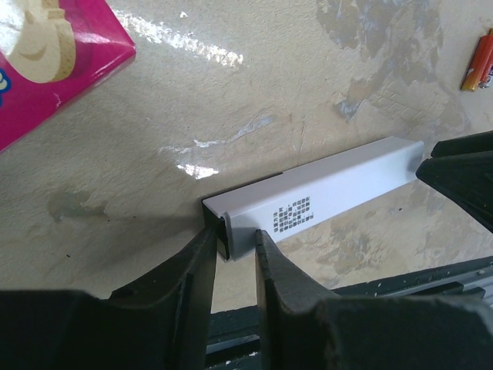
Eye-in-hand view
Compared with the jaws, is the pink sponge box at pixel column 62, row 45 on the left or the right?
left
